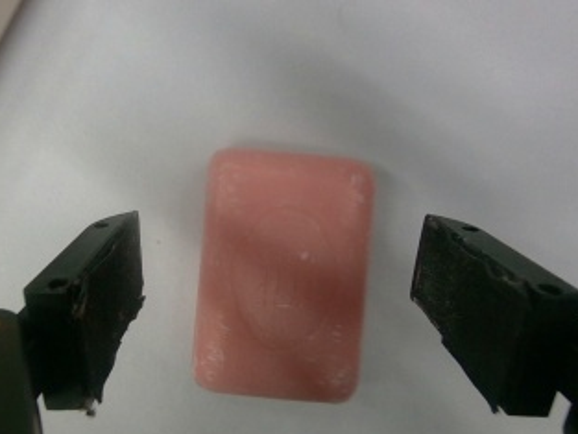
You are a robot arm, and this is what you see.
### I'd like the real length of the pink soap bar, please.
The estimated length of the pink soap bar is 7.3 centimeters.

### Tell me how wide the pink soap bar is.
A gripper closing on the pink soap bar needs an opening of about 4.9 centimeters.

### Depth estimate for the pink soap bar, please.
The scene depth at the pink soap bar is 12.0 centimeters.

